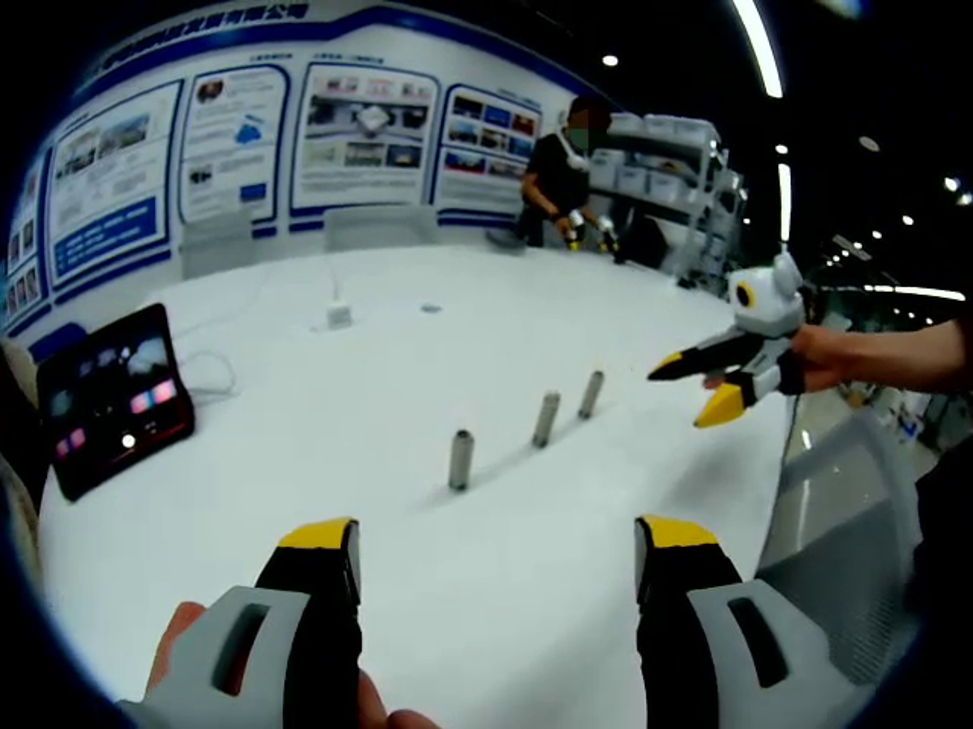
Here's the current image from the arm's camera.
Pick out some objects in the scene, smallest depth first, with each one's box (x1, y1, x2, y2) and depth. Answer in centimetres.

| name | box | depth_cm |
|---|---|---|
| silver metal cylinder | [448, 430, 474, 491] | 21.8 |
| silver metal cylinder | [532, 392, 561, 448] | 27.8 |
| silver metal cylinder | [578, 371, 605, 419] | 32.5 |
| small white box | [327, 301, 353, 330] | 43.1 |
| gray mesh chair | [324, 205, 441, 252] | 95.0 |
| white storage bin | [645, 114, 675, 138] | 171.0 |
| white storage bin | [610, 112, 645, 134] | 192.2 |
| white storage bin | [648, 172, 687, 207] | 200.6 |
| white storage bin | [617, 167, 649, 197] | 221.5 |
| white storage bin | [590, 152, 623, 190] | 236.2 |

